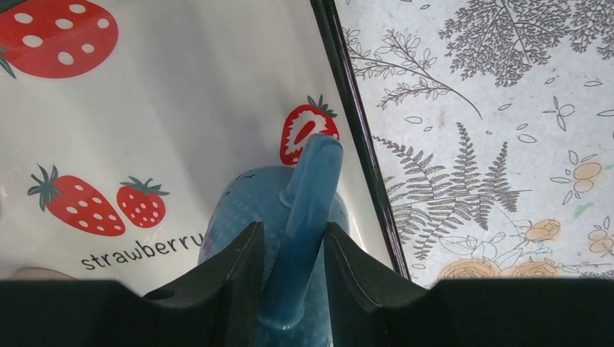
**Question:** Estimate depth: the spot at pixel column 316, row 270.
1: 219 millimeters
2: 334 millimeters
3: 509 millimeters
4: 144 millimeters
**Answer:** 4

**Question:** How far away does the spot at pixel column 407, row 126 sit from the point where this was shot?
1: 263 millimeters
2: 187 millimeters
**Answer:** 2

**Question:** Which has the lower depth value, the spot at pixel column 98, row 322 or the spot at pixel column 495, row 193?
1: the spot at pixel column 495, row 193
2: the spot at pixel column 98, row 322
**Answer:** 2

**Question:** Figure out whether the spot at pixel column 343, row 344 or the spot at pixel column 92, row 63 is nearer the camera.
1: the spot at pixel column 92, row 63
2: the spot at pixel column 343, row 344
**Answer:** 2

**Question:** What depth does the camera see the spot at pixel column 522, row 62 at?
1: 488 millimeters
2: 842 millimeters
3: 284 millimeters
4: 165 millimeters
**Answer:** 4

